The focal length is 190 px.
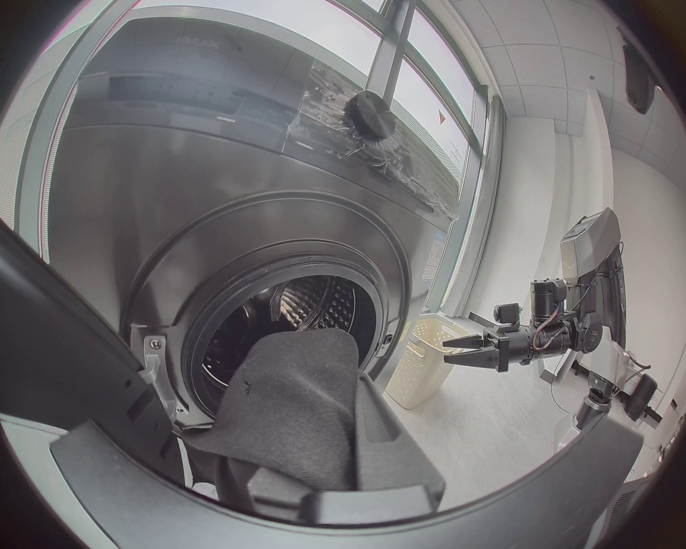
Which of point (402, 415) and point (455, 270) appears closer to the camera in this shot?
point (402, 415)

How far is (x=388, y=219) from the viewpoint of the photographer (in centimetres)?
23.7

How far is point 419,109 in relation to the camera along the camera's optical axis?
0.966m

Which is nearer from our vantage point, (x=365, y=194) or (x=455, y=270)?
(x=365, y=194)

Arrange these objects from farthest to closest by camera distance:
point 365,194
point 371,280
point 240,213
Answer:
point 371,280 > point 365,194 > point 240,213

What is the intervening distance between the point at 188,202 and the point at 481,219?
2.340 meters

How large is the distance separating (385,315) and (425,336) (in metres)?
0.763

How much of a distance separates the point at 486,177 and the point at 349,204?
2.323 m

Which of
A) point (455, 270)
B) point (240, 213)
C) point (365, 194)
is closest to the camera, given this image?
point (240, 213)

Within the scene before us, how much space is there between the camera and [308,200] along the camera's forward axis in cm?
16.9

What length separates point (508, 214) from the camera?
163.3cm

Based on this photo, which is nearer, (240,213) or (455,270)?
(240,213)

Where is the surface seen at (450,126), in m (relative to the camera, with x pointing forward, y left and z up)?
(1.229, -0.961, 1.311)

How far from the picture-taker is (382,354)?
379mm

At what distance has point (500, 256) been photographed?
1.757m

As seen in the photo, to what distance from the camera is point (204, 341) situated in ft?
0.504

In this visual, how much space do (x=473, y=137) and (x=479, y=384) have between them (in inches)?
89.05

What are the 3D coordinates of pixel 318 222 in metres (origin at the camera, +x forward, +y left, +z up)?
(0.187, 0.024, 0.054)

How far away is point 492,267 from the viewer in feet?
5.994

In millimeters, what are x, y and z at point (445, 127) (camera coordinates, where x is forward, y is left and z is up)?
(1190, -881, 1252)

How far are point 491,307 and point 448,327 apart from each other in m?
1.592

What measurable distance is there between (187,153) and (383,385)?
57.6cm

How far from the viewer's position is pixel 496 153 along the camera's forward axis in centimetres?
150.9
